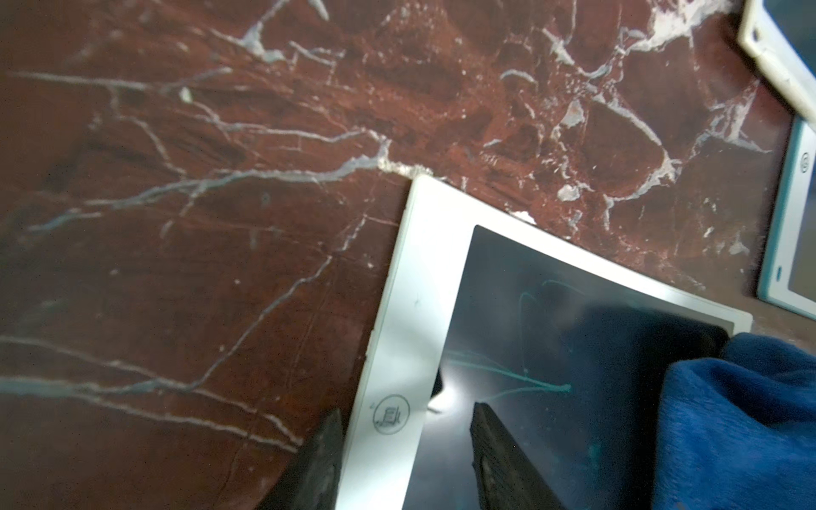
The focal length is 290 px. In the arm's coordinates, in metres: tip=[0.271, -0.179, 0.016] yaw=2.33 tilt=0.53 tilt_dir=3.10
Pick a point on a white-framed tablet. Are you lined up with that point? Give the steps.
White-framed tablet: pixel (454, 230)
Going straight down, the gripper lands at: (398, 400)
Gap right in the picture ≈ 0.023 m
Gap up in the picture ≈ 0.056 m
Picture right, in the arm's axes = (cos(yaw), sin(yaw)) = (cos(2.33), sin(2.33)) = (-0.688, 0.725)
Picture up, in the arm's axes = (-sin(yaw), cos(yaw)) = (-0.725, -0.688)
Move = gap right · picture right + gap up · picture up = 0.023 · (-0.688, 0.725) + 0.056 · (-0.725, -0.688) = (-0.056, -0.022) m
New position = tip + move = (0.271, -0.179) + (-0.056, -0.022) = (0.215, -0.201) m
Length of the move = √((-0.056)² + (-0.022)²) = 0.060 m
Lined up (within 0.02 m)? 0.060 ≥ 0.02, so no
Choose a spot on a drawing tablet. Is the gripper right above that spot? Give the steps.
Drawing tablet: pixel (517, 324)
Going straight down, the gripper lands at: (398, 400)
Gap right in the picture ≈ 0.054 m
Gap up in the picture ≈ 0.019 m
Picture right, in the arm's axes = (cos(yaw), sin(yaw)) = (cos(2.33), sin(2.33)) = (-0.688, 0.725)
Picture up, in the arm's axes = (-sin(yaw), cos(yaw)) = (-0.725, -0.688)
Move = gap right · picture right + gap up · picture up = 0.054 · (-0.688, 0.725) + 0.019 · (-0.725, -0.688) = (-0.051, 0.026) m
New position = tip + move = (0.271, -0.179) + (-0.051, 0.026) = (0.220, -0.153) m
Length of the move = √((-0.051)² + 0.026²) = 0.057 m
Lined up (within 0.02 m)? 0.057 ≥ 0.02, so no
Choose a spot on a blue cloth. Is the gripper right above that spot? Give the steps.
Blue cloth: pixel (738, 404)
Going straight down, the gripper lands at: (398, 400)
Gap right in the picture ≈ 0.149 m
Gap up in the picture ≈ -0.017 m
Picture right, in the arm's axes = (cos(yaw), sin(yaw)) = (cos(2.33), sin(2.33)) = (-0.688, 0.725)
Picture up, in the arm's axes = (-sin(yaw), cos(yaw)) = (-0.725, -0.688)
Move = gap right · picture right + gap up · picture up = 0.149 · (-0.688, 0.725) + (-0.017) · (-0.725, -0.688) = (-0.090, 0.120) m
New position = tip + move = (0.271, -0.179) + (-0.090, 0.120) = (0.181, -0.059) m
Length of the move = √((-0.090)² + 0.120²) = 0.150 m
Lined up (within 0.02 m)? 0.150 ≥ 0.02, so no
